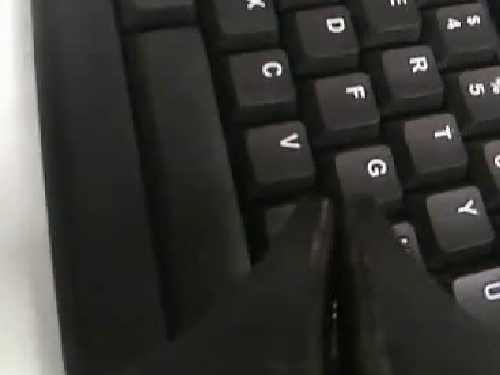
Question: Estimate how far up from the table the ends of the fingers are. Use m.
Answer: 0.046m

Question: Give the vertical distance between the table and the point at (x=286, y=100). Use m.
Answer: 0.020m

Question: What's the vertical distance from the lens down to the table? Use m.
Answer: 0.166m

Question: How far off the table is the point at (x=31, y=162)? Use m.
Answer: 0.000m

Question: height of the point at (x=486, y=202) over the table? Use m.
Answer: 0.018m

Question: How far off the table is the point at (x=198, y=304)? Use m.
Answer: 0.018m

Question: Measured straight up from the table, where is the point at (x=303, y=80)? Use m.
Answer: 0.017m

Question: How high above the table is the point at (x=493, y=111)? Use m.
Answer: 0.020m

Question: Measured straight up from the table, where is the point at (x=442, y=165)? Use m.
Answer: 0.020m

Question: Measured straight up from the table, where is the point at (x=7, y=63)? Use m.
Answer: 0.000m

